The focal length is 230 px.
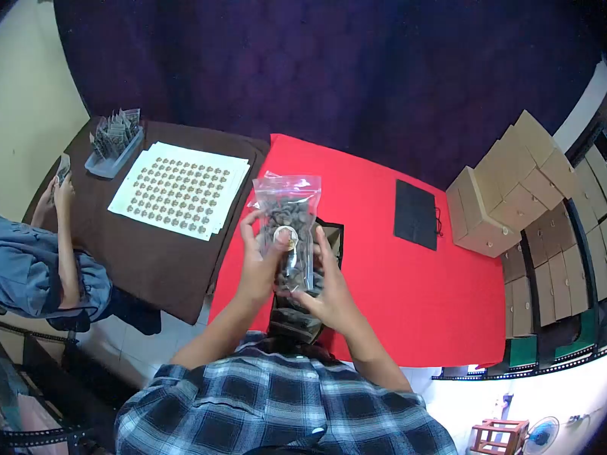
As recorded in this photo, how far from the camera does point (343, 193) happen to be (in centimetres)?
85.0

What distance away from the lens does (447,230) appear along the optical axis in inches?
35.33

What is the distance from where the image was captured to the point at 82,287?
431mm

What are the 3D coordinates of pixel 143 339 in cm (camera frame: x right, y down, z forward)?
(-112.4, 80.0, 121.7)

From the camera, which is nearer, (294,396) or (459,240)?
(294,396)

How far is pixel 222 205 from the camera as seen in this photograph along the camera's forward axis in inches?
32.28

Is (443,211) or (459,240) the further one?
(443,211)

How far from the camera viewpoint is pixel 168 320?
4.181ft

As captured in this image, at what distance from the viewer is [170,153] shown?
0.883 m

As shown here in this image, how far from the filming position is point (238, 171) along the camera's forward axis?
892 millimetres

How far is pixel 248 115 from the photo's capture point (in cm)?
86.9

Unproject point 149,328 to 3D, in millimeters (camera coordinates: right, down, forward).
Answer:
(-809, 534, 944)

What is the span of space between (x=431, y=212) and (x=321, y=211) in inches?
20.51

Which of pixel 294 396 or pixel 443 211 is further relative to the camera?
pixel 443 211

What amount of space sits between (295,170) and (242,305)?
65.5cm

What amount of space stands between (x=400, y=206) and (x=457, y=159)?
40.2 centimetres

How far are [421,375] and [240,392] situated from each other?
1692 mm

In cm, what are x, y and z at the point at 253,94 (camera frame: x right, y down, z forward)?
(-19.1, -52.1, 78.9)

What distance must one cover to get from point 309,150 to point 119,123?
89.0cm

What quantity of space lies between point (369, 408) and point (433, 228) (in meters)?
0.835

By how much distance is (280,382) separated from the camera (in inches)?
9.84
